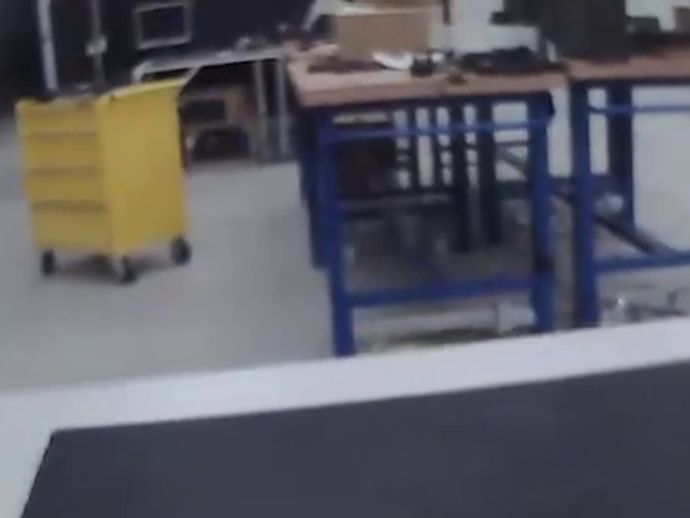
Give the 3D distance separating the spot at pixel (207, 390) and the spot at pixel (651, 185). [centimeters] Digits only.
482

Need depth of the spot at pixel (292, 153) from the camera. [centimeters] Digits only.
763

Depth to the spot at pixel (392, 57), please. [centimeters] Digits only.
369

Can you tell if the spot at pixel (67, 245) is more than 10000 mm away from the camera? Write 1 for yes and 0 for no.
0

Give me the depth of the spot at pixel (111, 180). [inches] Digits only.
174

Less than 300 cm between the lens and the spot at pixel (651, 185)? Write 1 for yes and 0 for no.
0

